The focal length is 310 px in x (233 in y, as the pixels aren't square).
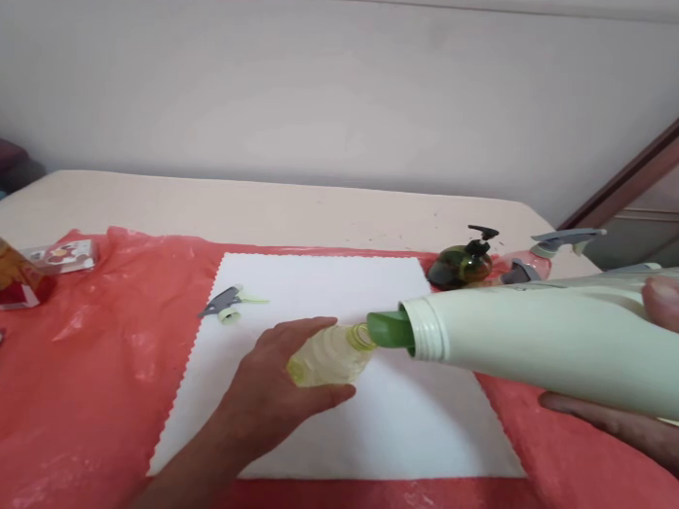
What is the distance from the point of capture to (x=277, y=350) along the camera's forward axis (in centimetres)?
25.5

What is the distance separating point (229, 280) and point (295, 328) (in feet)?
0.895

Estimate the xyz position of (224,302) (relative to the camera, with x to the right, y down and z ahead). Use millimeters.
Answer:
(-177, 96, 462)

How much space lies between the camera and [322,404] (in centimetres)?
24.9

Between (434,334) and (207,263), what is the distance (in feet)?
1.397

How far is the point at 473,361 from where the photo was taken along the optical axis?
0.716 ft

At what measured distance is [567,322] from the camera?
0.185 meters

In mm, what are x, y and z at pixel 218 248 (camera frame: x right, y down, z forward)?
(-230, -14, 556)

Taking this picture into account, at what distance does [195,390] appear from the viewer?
0.375m

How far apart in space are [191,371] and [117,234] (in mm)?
346

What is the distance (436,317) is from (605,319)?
84 mm

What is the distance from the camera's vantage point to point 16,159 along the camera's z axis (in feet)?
1.975

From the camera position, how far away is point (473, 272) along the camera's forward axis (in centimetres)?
55.5

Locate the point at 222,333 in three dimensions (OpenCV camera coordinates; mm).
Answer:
(-167, 148, 433)

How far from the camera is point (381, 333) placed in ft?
0.872

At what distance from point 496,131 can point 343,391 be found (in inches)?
33.27

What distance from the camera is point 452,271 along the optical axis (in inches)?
22.25
